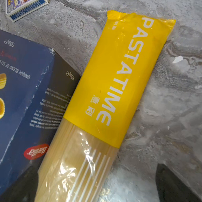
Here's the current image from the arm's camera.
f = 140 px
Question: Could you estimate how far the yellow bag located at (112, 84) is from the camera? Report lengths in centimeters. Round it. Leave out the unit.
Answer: 16

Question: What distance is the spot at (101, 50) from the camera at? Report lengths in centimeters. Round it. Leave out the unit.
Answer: 17

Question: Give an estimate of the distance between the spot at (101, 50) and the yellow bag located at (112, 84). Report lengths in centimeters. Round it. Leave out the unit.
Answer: 5

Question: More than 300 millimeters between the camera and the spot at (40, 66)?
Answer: No.

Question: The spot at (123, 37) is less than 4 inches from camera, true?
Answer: No.

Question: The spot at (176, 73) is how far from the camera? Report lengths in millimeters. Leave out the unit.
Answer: 171

